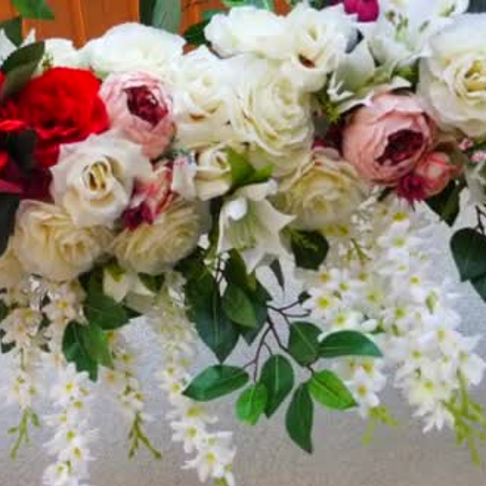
Input: Tell me if the pink rose at (387, 138) would slide into a 1.1 in opening without touching the sides. (yes/no)
Output: no
Input: What is the real-world size of the green leaf at (210, 315) at its longest in inches? No need to be exact. Reply in plain English.
Output: In the real world, the longest dimension of the green leaf at (210, 315) is about 3 in.
Input: Distance between the white rose at (479, 74) and the green leaf at (210, 315) please
Answer in inches. No need to be exact. Reply in plain English.
Output: A string stretched from the white rose at (479, 74) to the green leaf at (210, 315) would measure 12 in.
Input: how far between the pink rose at (387, 138) and the cascading white flower strand at (402, 318)
Answer in inches. No need to be exact. Reply in plain English.
Output: The real-world distance between the pink rose at (387, 138) and the cascading white flower strand at (402, 318) is approximately 6 in.
Input: Tell me the distance from the viewpoint to the cascading white flower strand at (402, 318). Answer in inches. No need to be exact. Reply in plain English.
Output: The cascading white flower strand at (402, 318) is at a depth of 43 in.
